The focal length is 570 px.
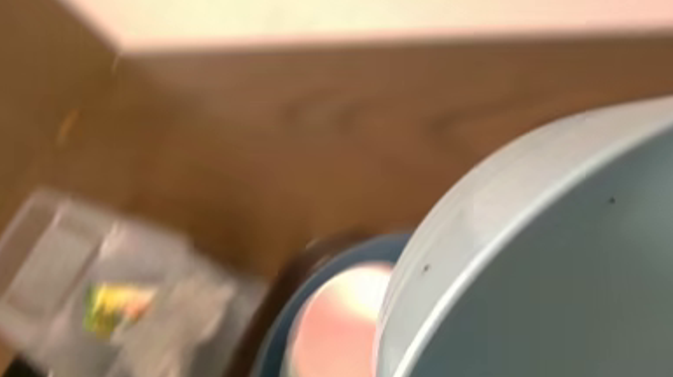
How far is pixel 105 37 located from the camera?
1.001m

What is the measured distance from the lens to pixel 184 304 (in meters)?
0.499

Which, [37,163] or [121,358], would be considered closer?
[121,358]

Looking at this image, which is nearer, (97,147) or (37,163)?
(97,147)

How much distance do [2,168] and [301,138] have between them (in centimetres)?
59.1

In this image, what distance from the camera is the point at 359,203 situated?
0.497 metres

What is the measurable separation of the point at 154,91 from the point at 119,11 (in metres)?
0.147

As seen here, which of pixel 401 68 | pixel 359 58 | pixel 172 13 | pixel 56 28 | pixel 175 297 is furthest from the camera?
pixel 56 28

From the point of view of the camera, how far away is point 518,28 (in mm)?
501

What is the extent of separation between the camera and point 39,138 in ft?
3.115

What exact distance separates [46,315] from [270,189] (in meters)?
0.297

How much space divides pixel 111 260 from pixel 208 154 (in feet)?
0.552

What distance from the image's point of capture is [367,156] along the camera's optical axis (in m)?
0.525

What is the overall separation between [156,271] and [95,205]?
0.225m

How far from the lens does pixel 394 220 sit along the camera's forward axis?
0.464 metres

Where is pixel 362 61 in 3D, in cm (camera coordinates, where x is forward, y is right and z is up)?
(60.7, 2.8, 13.3)

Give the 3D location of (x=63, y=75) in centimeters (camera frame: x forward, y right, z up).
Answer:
(96.3, -45.0, 18.5)

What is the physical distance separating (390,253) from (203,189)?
323 mm

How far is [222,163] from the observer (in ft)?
2.136

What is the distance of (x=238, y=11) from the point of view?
0.715 metres

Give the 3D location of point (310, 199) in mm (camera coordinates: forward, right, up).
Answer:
(535, -24, -11)

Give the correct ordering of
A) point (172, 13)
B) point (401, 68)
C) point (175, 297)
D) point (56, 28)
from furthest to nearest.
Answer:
point (56, 28) → point (172, 13) → point (401, 68) → point (175, 297)

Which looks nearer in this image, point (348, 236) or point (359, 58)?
point (348, 236)
